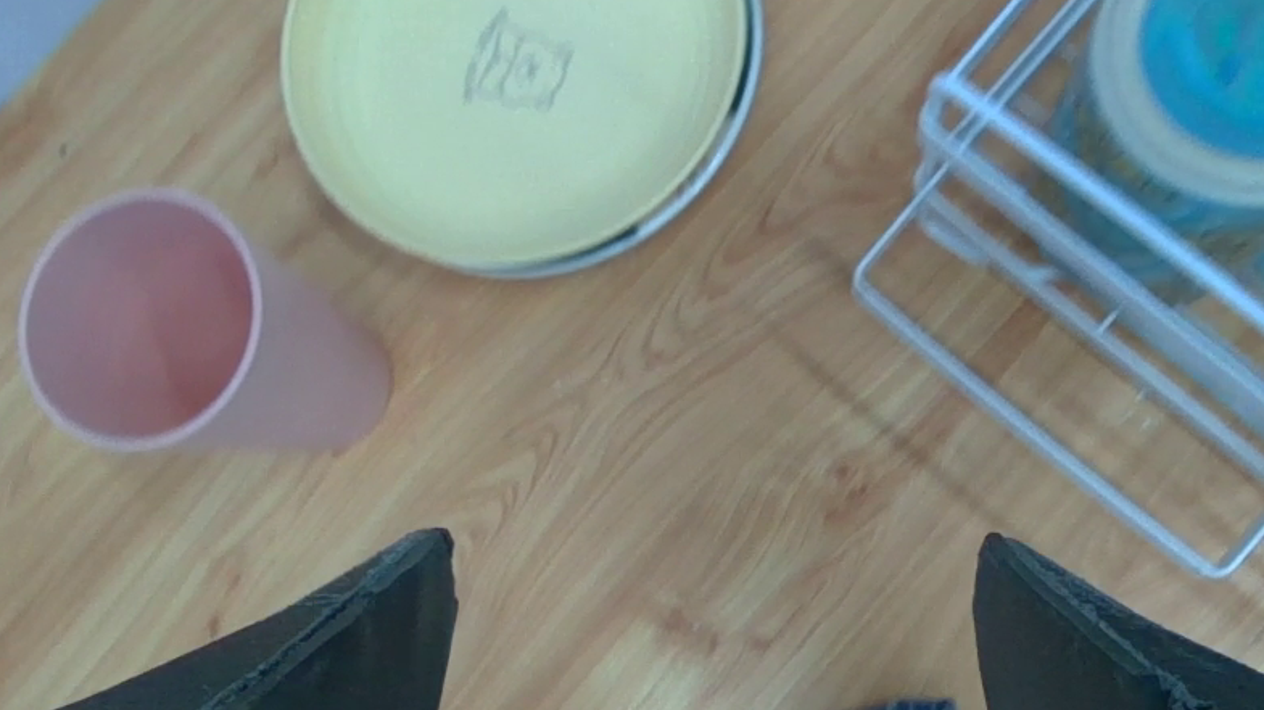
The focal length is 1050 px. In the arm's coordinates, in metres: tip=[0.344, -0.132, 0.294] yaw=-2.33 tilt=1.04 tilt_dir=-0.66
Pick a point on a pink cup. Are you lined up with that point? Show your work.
Pink cup: pixel (184, 348)
Going straight down, the gripper lands at: (829, 590)
Offset right in the picture: about -0.251 m
Offset up in the picture: about 0.091 m
Picture right, in the arm's axes = (cos(yaw), sin(yaw)) = (cos(-2.33), sin(-2.33)) = (-0.688, -0.725)
Picture up, in the arm's axes = (-sin(yaw), cos(yaw)) = (0.725, -0.688)
Move = offset right * picture right + offset up * picture up = -0.251 * (-0.688, -0.725) + 0.091 * (0.725, -0.688) = (0.239, 0.119) m
New position = tip + move = (0.344, -0.132) + (0.239, 0.119) = (0.583, -0.013) m
Length of the move = sqrt(0.239^2 + 0.119^2) = 0.267 m
Lined up (within 0.02 m)? 0.267 >= 0.02, so no
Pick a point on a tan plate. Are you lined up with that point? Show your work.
Tan plate: pixel (514, 34)
Going straight down, the gripper lands at: (829, 590)
Offset right in the picture: about -0.137 m
Offset up in the picture: about 0.241 m
Picture right, in the arm's axes = (cos(yaw), sin(yaw)) = (cos(-2.33), sin(-2.33)) = (-0.688, -0.725)
Picture up, in the arm's axes = (-sin(yaw), cos(yaw)) = (0.725, -0.688)
Move = offset right * picture right + offset up * picture up = -0.137 * (-0.688, -0.725) + 0.241 * (0.725, -0.688) = (0.269, -0.066) m
New position = tip + move = (0.344, -0.132) + (0.269, -0.066) = (0.613, -0.198) m
Length of the move = sqrt(0.269^2 + (-0.066)^2) = 0.277 m
Lined up (within 0.02 m)? 0.277 >= 0.02, so no
